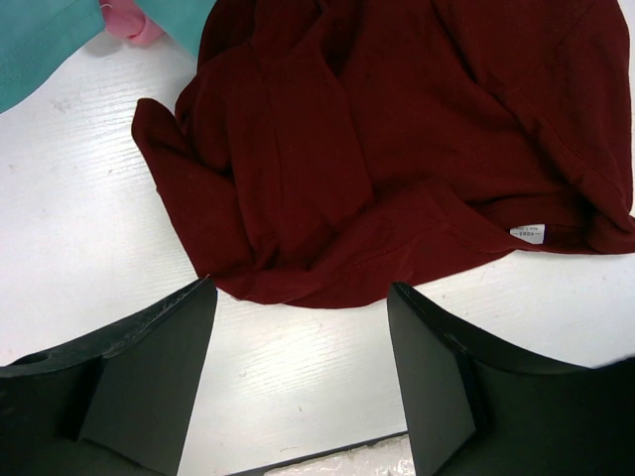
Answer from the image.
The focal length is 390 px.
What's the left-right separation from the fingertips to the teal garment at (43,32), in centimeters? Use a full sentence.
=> The lateral offset of the teal garment at (43,32) from the gripper fingertips is 11.1 centimeters left.
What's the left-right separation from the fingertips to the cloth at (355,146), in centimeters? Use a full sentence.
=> The lateral offset of the cloth at (355,146) from the gripper fingertips is 3.2 centimeters right.
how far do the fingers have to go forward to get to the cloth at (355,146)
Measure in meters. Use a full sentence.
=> Counting only the direction the gripper points, the cloth at (355,146) is ahead of the jaw tips by 0.127 meters.
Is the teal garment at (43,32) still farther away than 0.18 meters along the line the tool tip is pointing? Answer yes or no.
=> no
